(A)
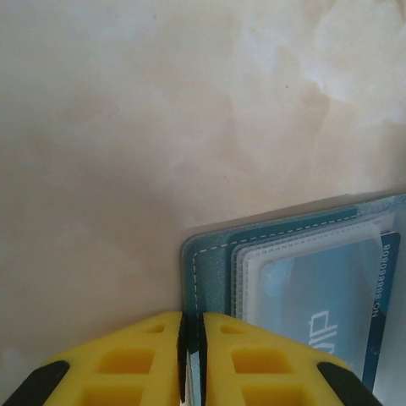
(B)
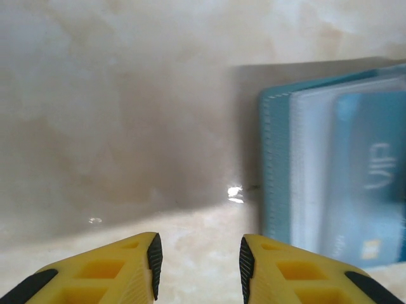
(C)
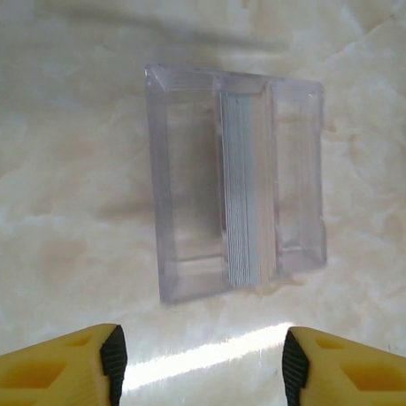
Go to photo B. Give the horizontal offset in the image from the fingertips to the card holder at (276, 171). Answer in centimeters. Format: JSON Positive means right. {"right_cm": 3.2}
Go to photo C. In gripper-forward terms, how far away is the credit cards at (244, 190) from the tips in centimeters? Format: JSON {"answer_cm": 7.3}
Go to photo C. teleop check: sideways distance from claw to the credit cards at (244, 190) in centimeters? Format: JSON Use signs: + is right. {"right_cm": 1.8}
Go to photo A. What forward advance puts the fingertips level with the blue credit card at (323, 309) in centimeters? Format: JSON {"answer_cm": 1.1}
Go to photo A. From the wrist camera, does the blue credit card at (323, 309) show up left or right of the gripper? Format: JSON {"answer": "right"}
